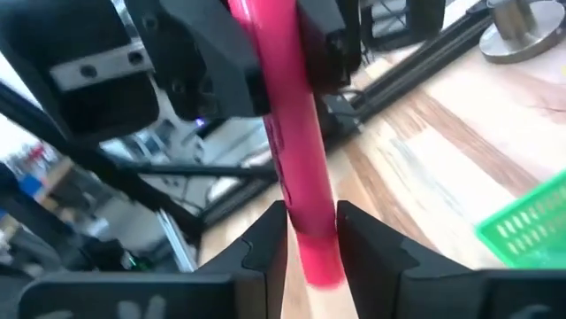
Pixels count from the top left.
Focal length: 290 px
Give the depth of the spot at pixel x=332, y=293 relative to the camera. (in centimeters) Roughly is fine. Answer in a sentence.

Looking through the camera, the spot at pixel x=332, y=293 is about 36 cm away.

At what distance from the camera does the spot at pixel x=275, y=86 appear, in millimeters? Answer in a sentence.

In this image, the depth of the spot at pixel x=275, y=86 is roughly 81 mm.

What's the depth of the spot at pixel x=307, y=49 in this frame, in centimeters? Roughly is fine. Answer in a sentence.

The estimated depth of the spot at pixel x=307, y=49 from the camera is 8 cm.

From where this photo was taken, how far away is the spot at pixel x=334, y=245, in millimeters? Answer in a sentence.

The distance from the camera to the spot at pixel x=334, y=245 is 100 mm.

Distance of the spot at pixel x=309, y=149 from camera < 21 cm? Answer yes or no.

Yes.

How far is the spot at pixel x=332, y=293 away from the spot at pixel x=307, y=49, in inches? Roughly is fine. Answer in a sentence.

Measured in 3D, the distance from the spot at pixel x=332, y=293 to the spot at pixel x=307, y=49 is 14 in.

